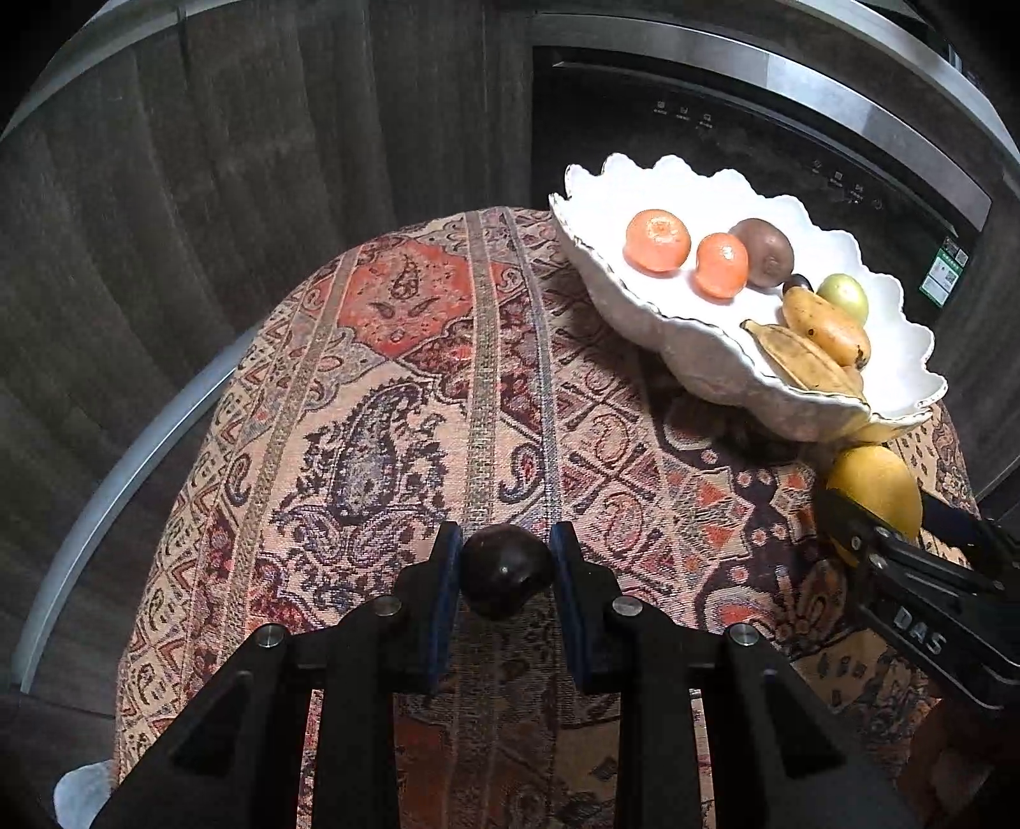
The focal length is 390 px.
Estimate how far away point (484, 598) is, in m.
0.104
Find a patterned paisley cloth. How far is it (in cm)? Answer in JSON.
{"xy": [444, 372], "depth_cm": 20.2}
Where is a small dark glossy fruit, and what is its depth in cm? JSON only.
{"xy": [504, 562], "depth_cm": 10.4}
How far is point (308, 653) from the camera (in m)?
0.064
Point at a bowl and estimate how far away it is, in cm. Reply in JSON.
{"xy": [699, 338], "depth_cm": 12.8}
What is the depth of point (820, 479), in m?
0.163
